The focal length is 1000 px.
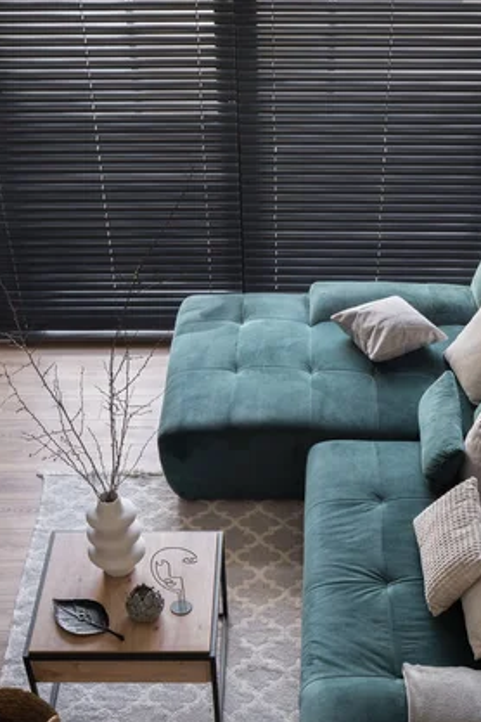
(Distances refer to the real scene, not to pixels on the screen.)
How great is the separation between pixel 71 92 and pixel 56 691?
8.22ft

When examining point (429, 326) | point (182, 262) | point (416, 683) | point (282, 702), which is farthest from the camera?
point (182, 262)

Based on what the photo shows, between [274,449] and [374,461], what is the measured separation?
0.40 meters

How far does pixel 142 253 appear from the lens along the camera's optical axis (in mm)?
4630

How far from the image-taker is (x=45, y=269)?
4.69 metres

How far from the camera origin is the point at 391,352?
3761 millimetres

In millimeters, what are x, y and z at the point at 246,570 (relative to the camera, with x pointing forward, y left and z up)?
(3507, -21, -739)

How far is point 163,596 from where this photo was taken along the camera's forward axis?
2882mm

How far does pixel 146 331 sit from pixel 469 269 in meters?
1.56

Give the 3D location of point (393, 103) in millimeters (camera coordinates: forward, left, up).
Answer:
(4277, -651, 1095)

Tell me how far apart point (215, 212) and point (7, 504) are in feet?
5.30

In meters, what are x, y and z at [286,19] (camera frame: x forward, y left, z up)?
(4.13, -0.19, 1.40)

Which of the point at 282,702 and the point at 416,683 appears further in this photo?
the point at 282,702

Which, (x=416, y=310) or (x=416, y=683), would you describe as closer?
(x=416, y=683)

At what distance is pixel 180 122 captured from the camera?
4352mm

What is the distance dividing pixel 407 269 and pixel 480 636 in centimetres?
237

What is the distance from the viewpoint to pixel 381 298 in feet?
13.5

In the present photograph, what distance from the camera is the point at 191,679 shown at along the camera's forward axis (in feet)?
9.08

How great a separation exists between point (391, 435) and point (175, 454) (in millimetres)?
781

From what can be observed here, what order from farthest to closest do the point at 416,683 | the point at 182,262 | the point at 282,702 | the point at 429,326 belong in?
the point at 182,262 → the point at 429,326 → the point at 282,702 → the point at 416,683

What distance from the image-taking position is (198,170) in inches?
175

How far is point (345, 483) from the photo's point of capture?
3.27 m

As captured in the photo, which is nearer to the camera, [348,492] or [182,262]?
[348,492]
